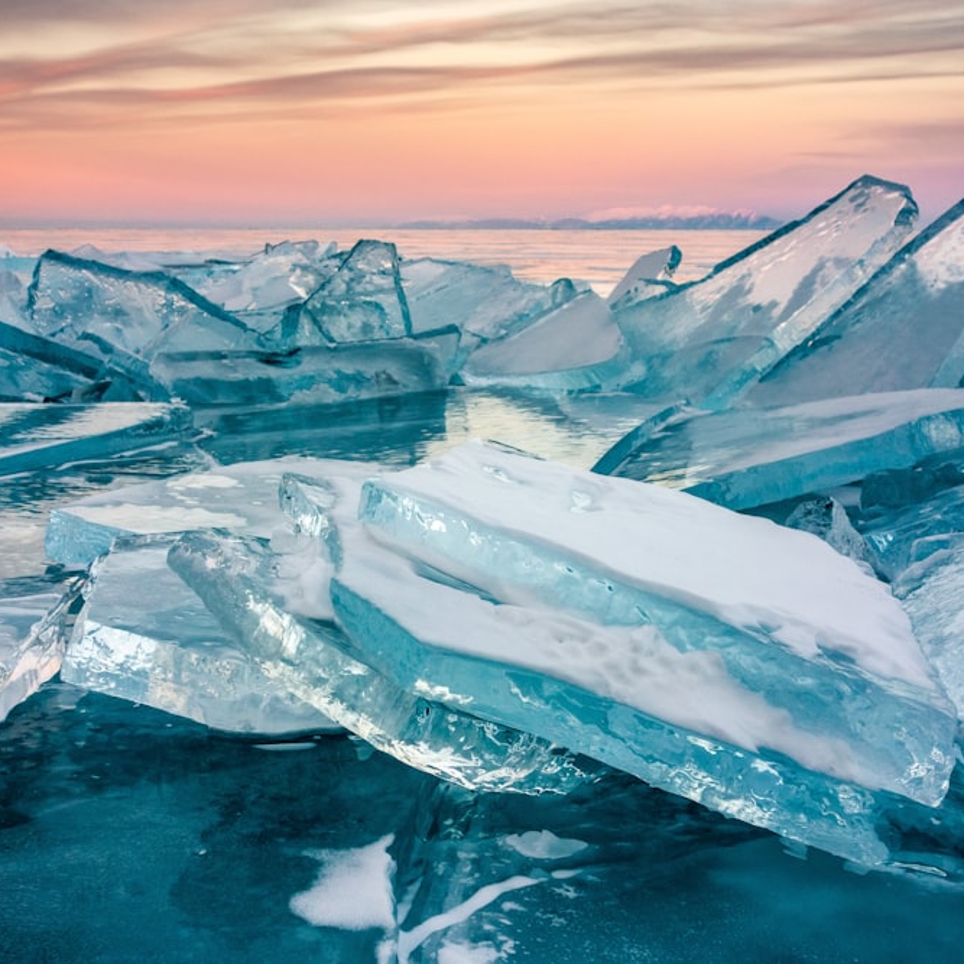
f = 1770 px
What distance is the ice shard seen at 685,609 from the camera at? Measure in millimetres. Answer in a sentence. The depth of the ice shard seen at 685,609 is 3286 millimetres.
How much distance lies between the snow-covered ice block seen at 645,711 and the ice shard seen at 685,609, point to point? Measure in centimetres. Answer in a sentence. Taking depth into account, the snow-covered ice block seen at 645,711 and the ice shard seen at 685,609 are 29.2 centimetres apart.
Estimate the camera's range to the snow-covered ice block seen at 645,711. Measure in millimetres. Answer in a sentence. The range from the camera to the snow-covered ice block seen at 645,711 is 3063 millimetres.
